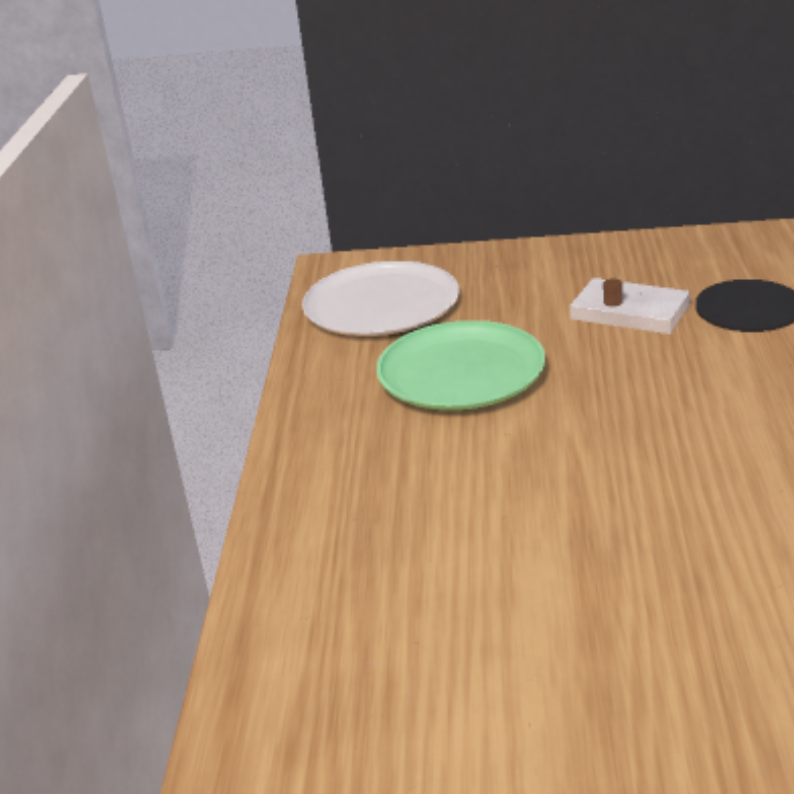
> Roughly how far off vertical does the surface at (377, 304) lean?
around 90°
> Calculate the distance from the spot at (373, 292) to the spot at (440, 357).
around 155 millimeters
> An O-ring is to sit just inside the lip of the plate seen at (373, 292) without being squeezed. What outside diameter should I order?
around 147 millimeters
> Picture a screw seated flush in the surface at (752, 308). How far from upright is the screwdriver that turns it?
around 0°
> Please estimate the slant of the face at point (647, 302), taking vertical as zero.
around 90°
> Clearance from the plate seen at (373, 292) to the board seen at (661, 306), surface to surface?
around 111 millimeters
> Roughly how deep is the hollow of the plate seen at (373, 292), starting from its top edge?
around 8 millimeters
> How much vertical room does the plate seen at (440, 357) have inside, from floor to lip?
around 11 millimeters
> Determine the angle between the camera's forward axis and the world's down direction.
around 59°
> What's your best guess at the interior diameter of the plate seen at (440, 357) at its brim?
around 138 millimeters
